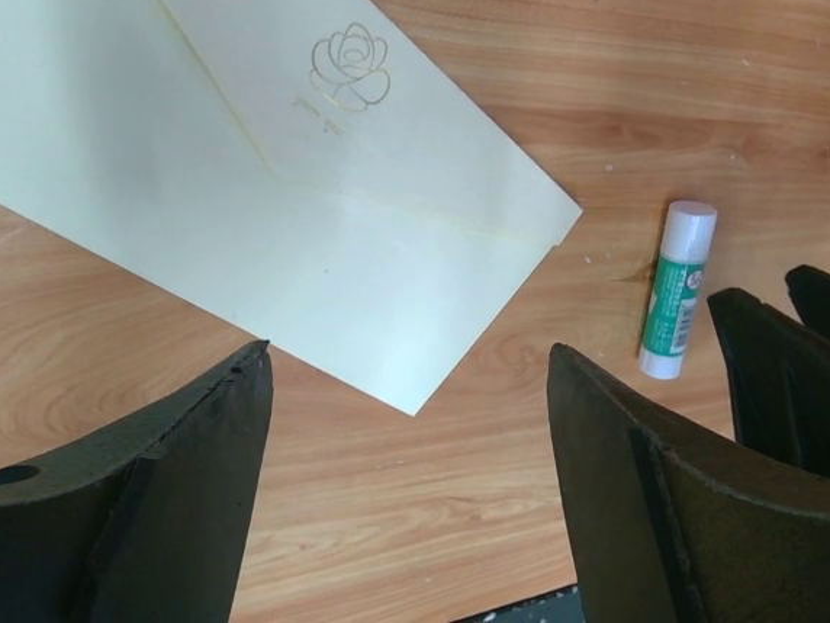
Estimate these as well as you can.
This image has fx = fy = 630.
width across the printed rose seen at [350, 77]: 2.5 cm.
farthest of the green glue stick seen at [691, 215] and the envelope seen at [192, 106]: The green glue stick.
